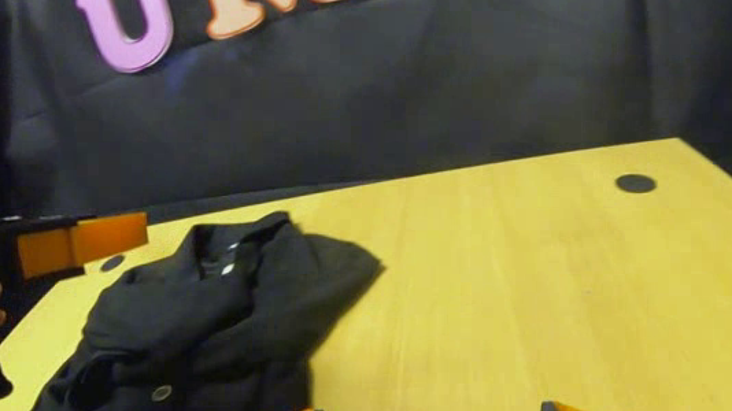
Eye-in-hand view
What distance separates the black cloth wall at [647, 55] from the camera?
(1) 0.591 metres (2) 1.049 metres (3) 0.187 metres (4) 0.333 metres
(1)
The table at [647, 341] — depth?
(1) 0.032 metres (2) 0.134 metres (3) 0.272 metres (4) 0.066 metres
(3)
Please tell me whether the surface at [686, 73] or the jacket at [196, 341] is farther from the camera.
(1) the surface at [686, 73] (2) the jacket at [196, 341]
(1)
